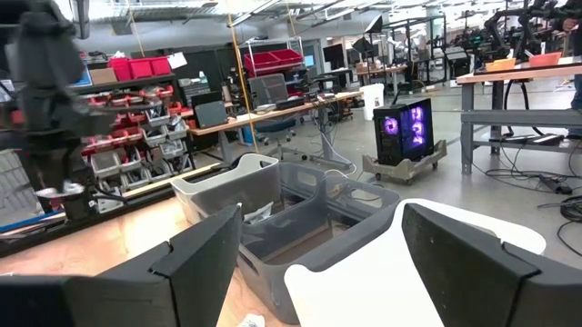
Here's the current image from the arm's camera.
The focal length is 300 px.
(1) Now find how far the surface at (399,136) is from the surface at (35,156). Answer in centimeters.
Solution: Approx. 218.3 cm
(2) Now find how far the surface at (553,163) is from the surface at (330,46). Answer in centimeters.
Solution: Approx. 301.1 cm
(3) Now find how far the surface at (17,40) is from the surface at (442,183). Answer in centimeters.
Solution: Approx. 243.7 cm
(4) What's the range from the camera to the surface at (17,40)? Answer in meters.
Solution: Approx. 0.353 m
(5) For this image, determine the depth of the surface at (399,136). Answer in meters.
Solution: Approx. 2.232 m
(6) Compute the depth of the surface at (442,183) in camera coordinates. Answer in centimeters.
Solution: Approx. 225.5 cm
